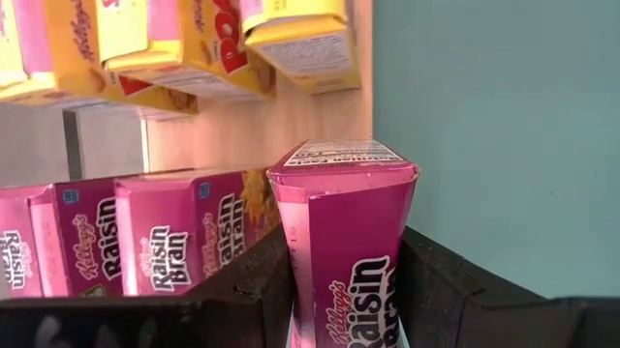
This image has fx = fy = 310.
closest to cam between the spot at pixel (271, 195) and the pink Raisin Bran box @ (345, 241)?
a. the spot at pixel (271, 195)
b. the pink Raisin Bran box @ (345, 241)
Answer: b
how far apart the spot at pixel (127, 224) and the pink Raisin Bran box @ (345, 241)
a. 2.2 inches
b. 16.6 inches
c. 8.5 inches
d. 4.4 inches
Answer: d
Is the spot at pixel (494, 19) farther from the camera than the spot at pixel (331, 48), or is it the other way around?
a. the spot at pixel (494, 19)
b. the spot at pixel (331, 48)
Answer: a
Nearer to camera: the spot at pixel (324, 266), or the spot at pixel (184, 233)?
a. the spot at pixel (324, 266)
b. the spot at pixel (184, 233)
Answer: a
Do you think the spot at pixel (127, 224) or the spot at pixel (308, 308) is closer to the camera?
a. the spot at pixel (127, 224)
b. the spot at pixel (308, 308)
Answer: b
Say how far the spot at pixel (184, 233) is from the spot at pixel (494, 19).
a. 10.8 inches
b. 3.6 inches
c. 6.3 inches
Answer: a
how far is it the spot at pixel (324, 266) to the spot at pixel (308, 308)
Answer: 0.5 inches.
